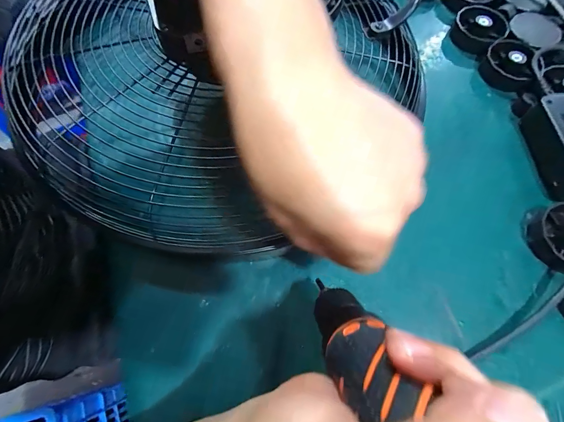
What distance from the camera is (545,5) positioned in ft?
1.255

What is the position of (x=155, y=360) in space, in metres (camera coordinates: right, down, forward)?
(-0.106, 0.126, 0.246)

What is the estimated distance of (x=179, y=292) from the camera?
265mm

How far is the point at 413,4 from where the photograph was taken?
10.77 inches

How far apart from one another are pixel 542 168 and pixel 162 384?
1.414 feet

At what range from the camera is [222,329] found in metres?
0.253

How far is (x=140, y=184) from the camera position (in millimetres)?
305

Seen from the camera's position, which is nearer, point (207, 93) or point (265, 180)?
point (265, 180)

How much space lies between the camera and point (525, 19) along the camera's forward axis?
0.378m

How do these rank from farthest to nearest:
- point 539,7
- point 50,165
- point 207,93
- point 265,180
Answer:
point 539,7, point 207,93, point 50,165, point 265,180

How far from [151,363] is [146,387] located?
0.056 ft

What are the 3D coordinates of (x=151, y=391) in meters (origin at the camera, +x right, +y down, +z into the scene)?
(-0.105, 0.145, 0.235)

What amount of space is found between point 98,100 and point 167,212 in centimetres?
15.1

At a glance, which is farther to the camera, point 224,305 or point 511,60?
point 511,60

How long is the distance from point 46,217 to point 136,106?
17.7 cm

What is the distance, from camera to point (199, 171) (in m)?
0.313

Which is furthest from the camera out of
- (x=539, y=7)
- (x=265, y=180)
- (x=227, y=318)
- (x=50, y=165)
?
(x=539, y=7)

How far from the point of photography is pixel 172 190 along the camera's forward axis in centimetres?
30.3

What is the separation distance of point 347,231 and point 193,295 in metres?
0.187

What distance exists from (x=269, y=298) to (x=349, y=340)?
5.10 inches

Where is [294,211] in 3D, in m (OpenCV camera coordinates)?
(0.006, 0.000, 0.137)

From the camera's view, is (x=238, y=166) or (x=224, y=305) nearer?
(x=224, y=305)

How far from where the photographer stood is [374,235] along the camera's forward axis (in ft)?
0.409
